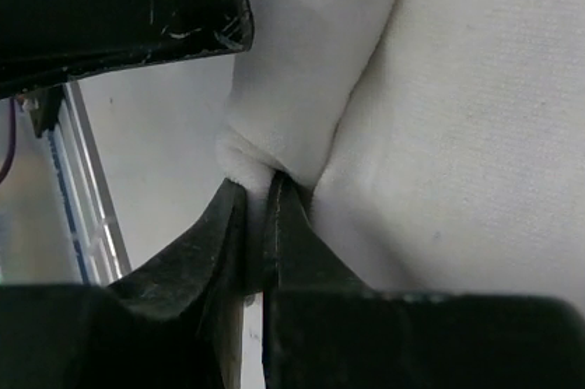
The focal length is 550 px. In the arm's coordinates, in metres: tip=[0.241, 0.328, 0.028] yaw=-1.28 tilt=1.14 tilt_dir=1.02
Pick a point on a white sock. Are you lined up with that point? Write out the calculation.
White sock: at (522, 136)
Where the gripper would land, going straight down: (311, 178)
Gap right in the picture ≈ 0.065 m
Gap up in the picture ≈ 0.020 m
Picture right, in the arm's axes = (cos(yaw), sin(yaw)) = (cos(-1.28), sin(-1.28)) = (0.287, -0.958)
Picture up, in the arm's axes = (-sin(yaw), cos(yaw)) = (0.958, 0.287)
Move = gap right × picture right + gap up × picture up = 0.065 × (0.287, -0.958) + 0.020 × (0.958, 0.287) = (0.038, -0.057) m
New position = tip + move = (0.241, 0.328) + (0.038, -0.057) = (0.279, 0.271) m
Distance to move = √(0.038² + (-0.057)²) = 0.069 m
Lined up (within 0.02 m)? 0.069 ≥ 0.02, so no
